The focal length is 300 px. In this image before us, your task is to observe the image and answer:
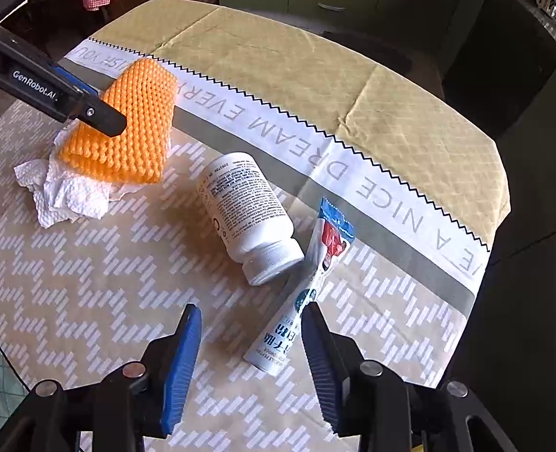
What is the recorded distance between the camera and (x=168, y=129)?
0.235m

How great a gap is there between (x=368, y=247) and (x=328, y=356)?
15.2cm

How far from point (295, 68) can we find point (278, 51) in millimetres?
38

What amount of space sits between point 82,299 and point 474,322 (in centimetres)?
95.6

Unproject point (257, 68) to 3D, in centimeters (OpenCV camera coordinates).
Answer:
(-1.9, -17.2, 29.5)

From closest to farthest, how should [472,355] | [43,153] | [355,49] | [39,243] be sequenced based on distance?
[39,243], [43,153], [472,355], [355,49]

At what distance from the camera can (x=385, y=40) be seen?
4.645ft

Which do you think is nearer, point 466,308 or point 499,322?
point 466,308

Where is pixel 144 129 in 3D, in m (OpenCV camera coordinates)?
(-0.104, -0.078, 0.214)

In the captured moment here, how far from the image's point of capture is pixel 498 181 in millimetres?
266

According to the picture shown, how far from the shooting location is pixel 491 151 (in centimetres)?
28.2

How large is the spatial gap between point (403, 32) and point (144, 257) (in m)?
1.769

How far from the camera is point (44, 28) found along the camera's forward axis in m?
1.200

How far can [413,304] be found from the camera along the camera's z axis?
211 millimetres

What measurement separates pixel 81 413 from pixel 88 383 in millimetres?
159

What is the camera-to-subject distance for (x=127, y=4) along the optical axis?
0.909 m

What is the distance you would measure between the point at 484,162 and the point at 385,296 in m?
0.207

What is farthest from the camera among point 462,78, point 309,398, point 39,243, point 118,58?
point 462,78

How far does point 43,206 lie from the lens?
193mm

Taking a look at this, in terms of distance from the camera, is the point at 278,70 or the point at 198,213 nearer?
the point at 198,213

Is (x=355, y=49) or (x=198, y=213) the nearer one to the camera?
(x=198, y=213)

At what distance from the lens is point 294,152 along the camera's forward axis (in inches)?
9.99

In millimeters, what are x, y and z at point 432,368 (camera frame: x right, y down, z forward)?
(123, 108, 192)
